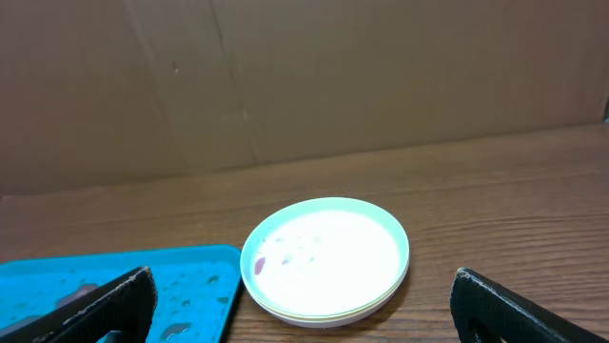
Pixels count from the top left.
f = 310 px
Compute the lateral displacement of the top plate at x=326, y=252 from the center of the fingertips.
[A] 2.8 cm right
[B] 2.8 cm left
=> [A]
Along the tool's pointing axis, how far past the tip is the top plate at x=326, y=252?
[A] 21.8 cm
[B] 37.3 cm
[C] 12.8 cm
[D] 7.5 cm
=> [A]
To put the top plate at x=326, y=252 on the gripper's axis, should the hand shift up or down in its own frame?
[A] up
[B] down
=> [B]
